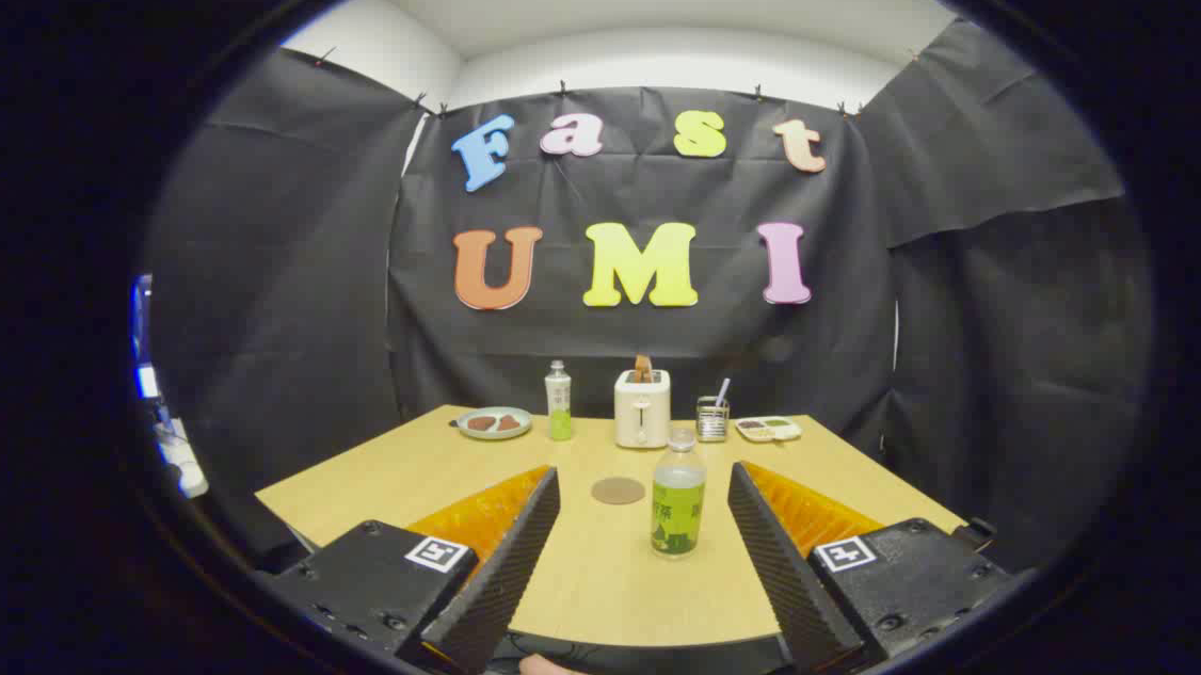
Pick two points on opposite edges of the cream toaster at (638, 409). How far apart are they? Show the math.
Actual size: about 12.3 cm
Edges: (614, 409), (669, 409)
Size in the image = 669 - 614 = 55 px
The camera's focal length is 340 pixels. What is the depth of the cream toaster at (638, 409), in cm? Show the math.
Depth = focal length * actual size / size in the image = 340 * 12.3 / 55 = 76.0 cm
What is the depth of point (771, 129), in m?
1.063
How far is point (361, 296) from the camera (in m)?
0.870
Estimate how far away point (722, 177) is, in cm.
107.4
